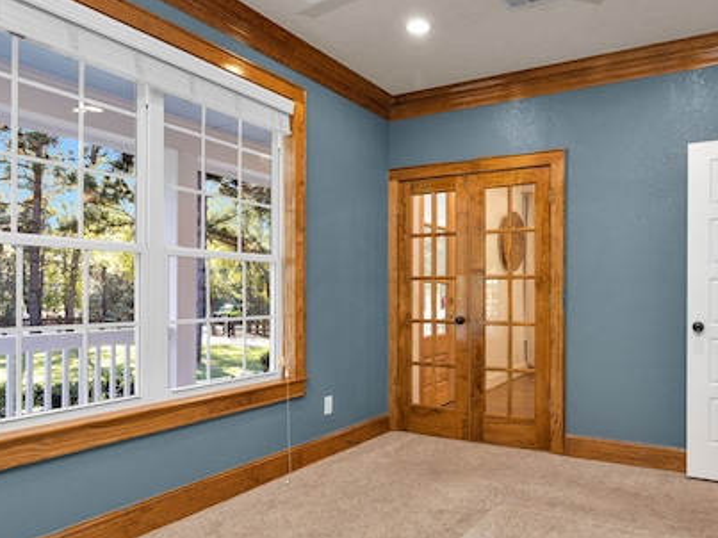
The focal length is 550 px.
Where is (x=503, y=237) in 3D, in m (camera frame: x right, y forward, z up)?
(1.13, 4.18, 0.24)

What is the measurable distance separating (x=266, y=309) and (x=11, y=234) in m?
1.72

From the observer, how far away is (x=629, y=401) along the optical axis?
3512 millimetres

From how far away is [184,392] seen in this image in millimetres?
3092

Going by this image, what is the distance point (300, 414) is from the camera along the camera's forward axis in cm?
368

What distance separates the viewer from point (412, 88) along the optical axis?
14.7 feet

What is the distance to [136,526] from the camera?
268cm

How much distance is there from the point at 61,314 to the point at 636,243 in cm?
580

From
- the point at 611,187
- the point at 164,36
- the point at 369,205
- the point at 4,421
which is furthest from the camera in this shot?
the point at 369,205

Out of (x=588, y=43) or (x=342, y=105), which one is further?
(x=342, y=105)

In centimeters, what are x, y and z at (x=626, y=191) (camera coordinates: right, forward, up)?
(184, 363, 54)

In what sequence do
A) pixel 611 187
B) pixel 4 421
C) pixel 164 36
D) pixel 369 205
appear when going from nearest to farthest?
pixel 4 421 → pixel 164 36 → pixel 611 187 → pixel 369 205

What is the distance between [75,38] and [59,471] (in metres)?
1.85

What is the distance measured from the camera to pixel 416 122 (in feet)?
15.2

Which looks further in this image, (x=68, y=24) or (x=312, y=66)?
(x=312, y=66)

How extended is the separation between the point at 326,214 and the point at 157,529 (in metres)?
2.23

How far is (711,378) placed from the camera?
309cm

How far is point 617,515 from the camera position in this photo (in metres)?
2.64

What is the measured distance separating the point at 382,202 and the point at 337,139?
70cm

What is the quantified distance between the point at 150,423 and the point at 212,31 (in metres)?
2.11

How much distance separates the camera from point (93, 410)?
268 cm

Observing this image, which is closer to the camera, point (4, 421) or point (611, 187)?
point (4, 421)

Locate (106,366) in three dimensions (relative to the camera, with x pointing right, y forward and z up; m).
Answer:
(-2.36, 5.59, -0.94)
